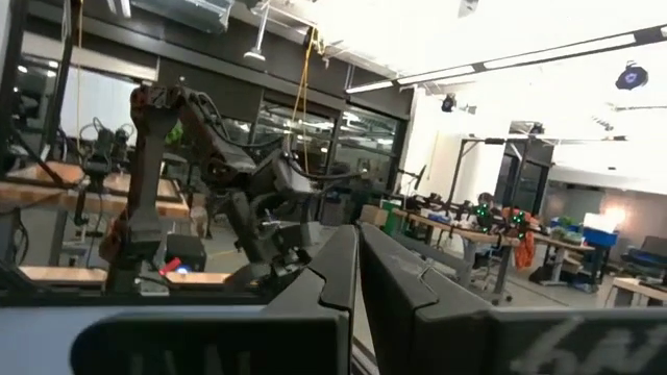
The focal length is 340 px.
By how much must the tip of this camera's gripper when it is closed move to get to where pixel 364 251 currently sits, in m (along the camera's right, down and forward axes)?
(-0.002, -0.001, -0.018)

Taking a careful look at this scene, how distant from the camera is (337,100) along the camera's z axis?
4.884 metres

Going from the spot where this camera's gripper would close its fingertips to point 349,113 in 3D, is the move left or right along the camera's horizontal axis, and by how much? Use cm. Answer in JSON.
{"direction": "right", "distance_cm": 24.7}

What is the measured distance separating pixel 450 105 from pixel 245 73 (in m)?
2.810

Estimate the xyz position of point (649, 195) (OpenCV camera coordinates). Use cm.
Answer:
(397.5, 12.1, 426.7)

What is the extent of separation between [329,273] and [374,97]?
522.6 centimetres

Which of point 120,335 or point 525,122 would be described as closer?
point 120,335

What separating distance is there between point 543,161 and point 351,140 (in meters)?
2.714

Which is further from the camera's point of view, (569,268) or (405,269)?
(569,268)

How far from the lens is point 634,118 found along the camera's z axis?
427.4 cm

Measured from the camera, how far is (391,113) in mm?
5163

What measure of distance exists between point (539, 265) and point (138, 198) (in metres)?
4.846

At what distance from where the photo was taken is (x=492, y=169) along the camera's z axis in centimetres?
442.9

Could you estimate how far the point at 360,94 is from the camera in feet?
16.486

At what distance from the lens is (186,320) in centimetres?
3.6

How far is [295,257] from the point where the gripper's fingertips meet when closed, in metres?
0.360

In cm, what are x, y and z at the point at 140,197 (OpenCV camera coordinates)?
(-32.6, 2.0, 58.3)

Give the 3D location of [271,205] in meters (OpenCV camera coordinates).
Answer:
(-0.079, 0.026, 0.452)

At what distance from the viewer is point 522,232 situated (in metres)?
3.244

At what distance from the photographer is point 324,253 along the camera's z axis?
8.3 centimetres

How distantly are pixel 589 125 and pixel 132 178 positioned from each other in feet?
18.626

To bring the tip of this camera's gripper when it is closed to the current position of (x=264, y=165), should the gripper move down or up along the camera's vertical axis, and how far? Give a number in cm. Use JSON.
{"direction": "up", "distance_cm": 4.6}

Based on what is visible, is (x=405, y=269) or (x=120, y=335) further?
(x=405, y=269)

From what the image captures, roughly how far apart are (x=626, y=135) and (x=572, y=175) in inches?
30.58

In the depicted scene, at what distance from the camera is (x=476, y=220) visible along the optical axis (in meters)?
3.204

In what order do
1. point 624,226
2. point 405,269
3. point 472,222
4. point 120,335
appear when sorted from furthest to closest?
point 624,226
point 472,222
point 405,269
point 120,335

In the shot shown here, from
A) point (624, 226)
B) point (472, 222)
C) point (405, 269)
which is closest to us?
point (405, 269)
